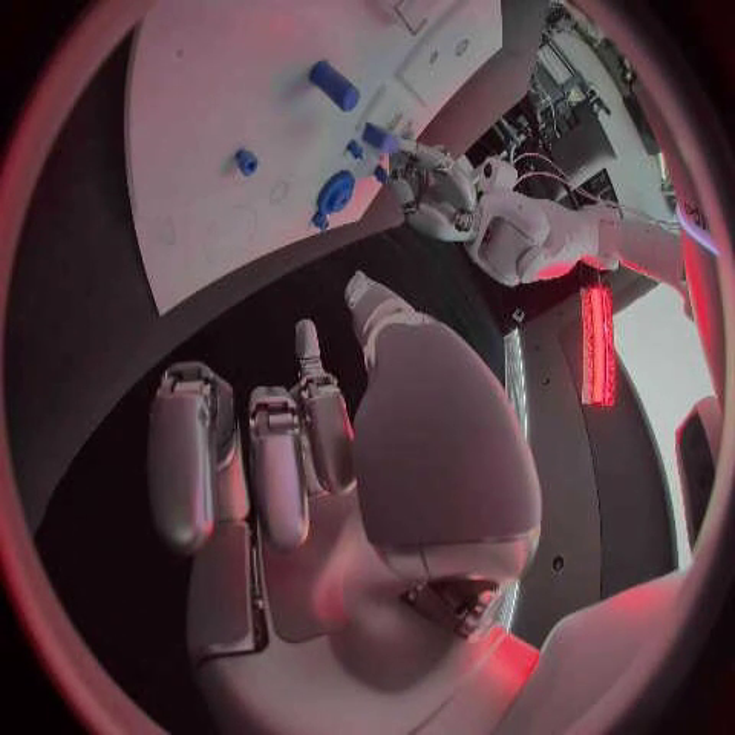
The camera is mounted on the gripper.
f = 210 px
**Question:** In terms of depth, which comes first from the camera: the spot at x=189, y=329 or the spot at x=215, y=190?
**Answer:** the spot at x=215, y=190

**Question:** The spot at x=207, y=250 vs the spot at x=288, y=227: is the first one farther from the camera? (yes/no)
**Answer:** no

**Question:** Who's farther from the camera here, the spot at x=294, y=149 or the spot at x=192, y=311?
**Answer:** the spot at x=192, y=311

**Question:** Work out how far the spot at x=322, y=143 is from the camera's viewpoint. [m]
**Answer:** 0.164 meters

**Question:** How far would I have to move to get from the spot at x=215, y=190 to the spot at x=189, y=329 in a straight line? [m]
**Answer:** 0.186 meters

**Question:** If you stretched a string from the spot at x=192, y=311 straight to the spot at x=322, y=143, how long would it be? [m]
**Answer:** 0.231 meters

